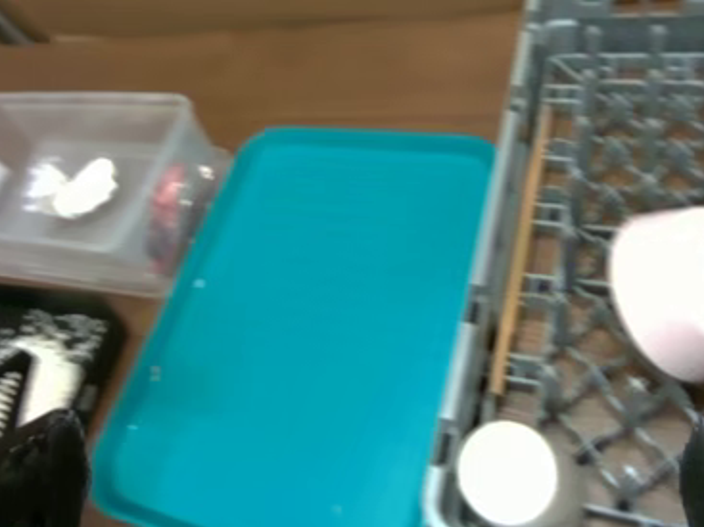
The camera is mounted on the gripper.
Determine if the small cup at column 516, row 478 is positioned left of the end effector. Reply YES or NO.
NO
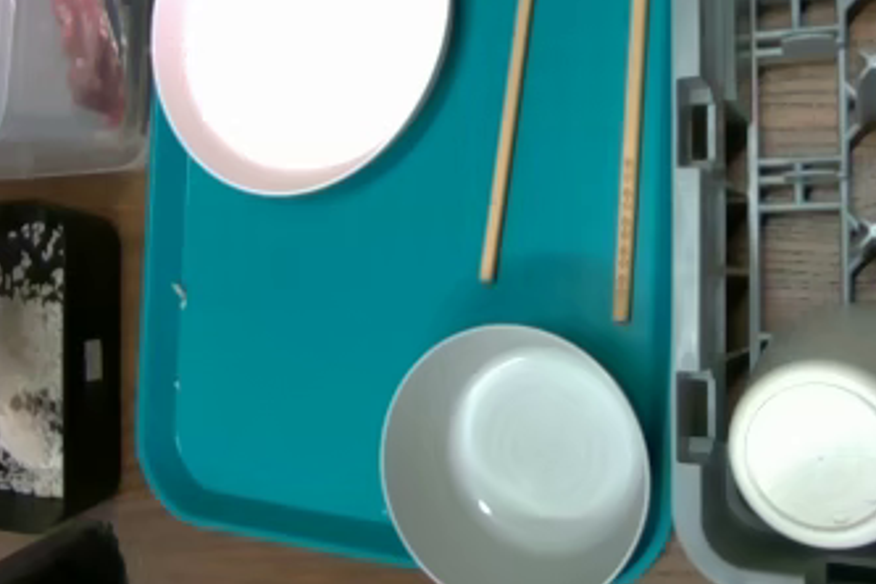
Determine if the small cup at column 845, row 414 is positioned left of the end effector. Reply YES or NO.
NO
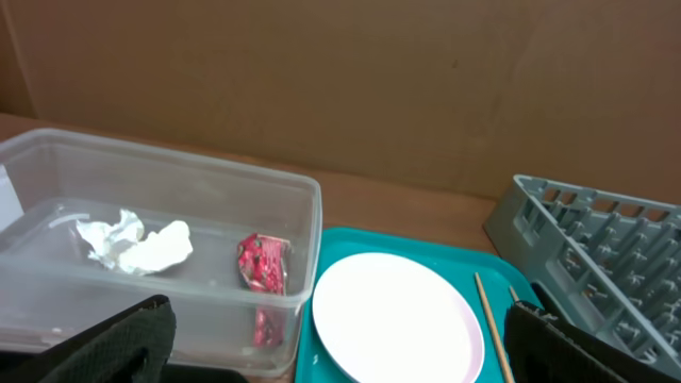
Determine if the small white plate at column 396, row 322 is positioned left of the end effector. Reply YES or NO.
NO
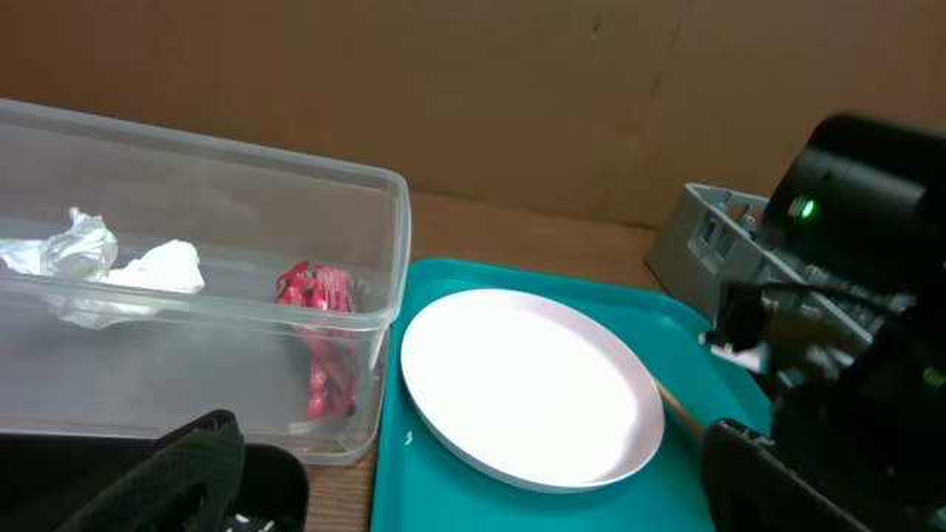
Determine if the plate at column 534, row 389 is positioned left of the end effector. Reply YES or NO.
NO
